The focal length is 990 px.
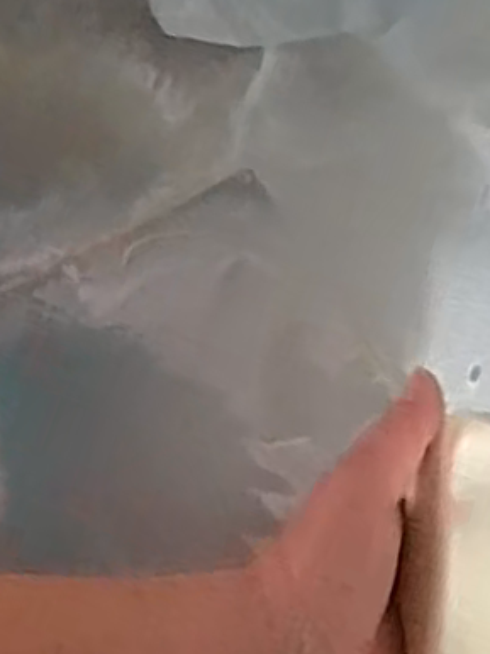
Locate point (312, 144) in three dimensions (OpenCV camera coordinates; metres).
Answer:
(0.042, -0.115, 0.619)

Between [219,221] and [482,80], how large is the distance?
0.204 metres

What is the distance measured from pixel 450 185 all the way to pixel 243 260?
0.145 m

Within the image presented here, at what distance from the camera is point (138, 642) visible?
0.335 metres

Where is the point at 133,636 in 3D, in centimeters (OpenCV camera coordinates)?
(-3.8, 10.1, 33.5)

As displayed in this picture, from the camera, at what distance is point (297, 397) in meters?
0.556

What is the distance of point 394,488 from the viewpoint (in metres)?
0.378

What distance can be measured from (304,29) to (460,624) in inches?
16.25

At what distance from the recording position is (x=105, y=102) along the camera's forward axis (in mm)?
608

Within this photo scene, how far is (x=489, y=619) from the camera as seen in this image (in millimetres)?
363

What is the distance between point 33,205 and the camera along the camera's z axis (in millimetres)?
576

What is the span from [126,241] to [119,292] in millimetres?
33

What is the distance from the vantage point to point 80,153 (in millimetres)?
593

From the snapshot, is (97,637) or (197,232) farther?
(197,232)

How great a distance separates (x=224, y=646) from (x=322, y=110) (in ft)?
1.247

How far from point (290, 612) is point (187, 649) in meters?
0.039

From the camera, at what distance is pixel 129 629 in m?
0.335

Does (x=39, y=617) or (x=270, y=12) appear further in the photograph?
(x=270, y=12)

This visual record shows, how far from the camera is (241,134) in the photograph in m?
0.613

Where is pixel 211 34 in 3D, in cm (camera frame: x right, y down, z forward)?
(-2.1, -18.8, 62.0)

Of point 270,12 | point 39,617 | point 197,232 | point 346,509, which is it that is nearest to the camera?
point 39,617

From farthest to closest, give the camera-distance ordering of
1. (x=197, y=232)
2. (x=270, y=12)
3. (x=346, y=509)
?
(x=270, y=12)
(x=197, y=232)
(x=346, y=509)
